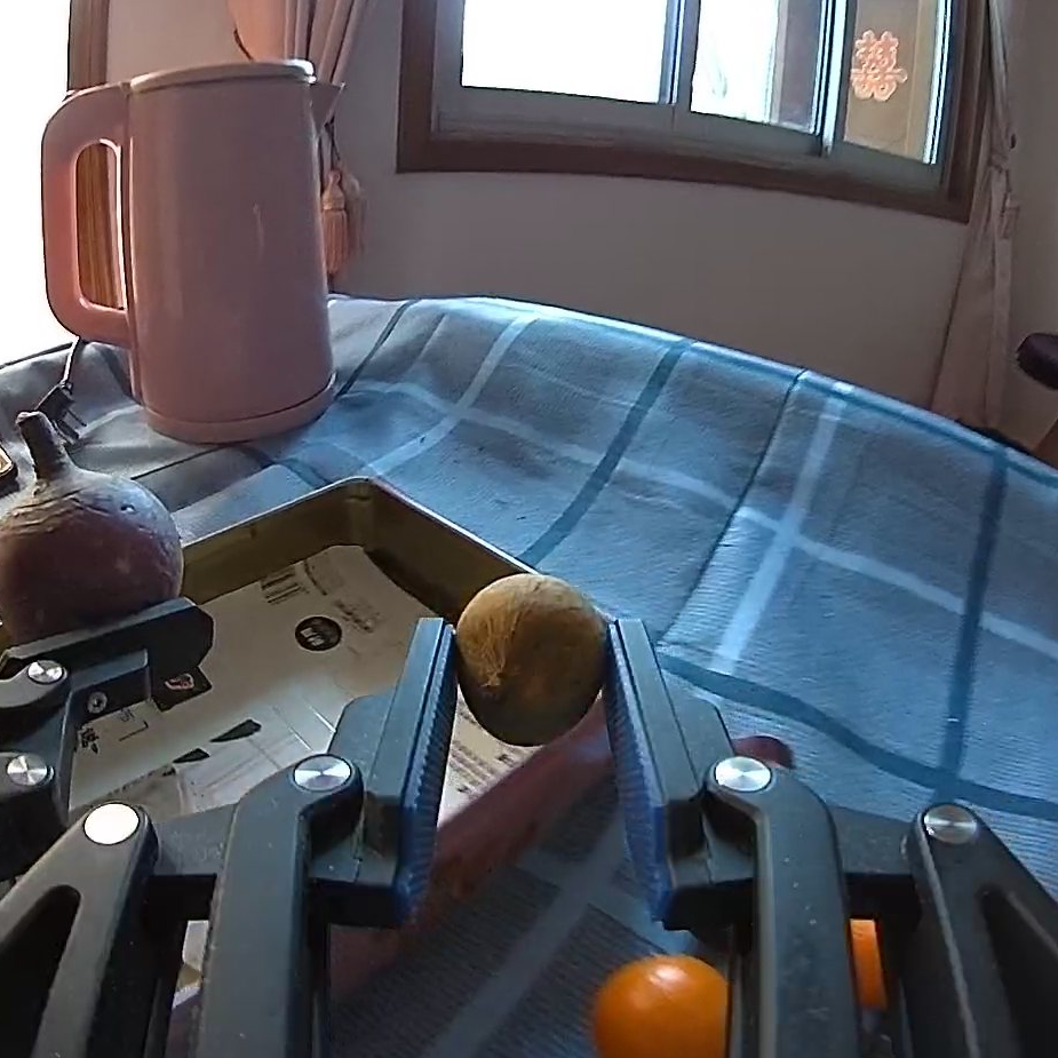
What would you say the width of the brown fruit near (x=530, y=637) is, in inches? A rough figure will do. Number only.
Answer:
1
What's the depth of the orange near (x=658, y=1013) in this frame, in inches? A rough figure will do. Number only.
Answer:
5
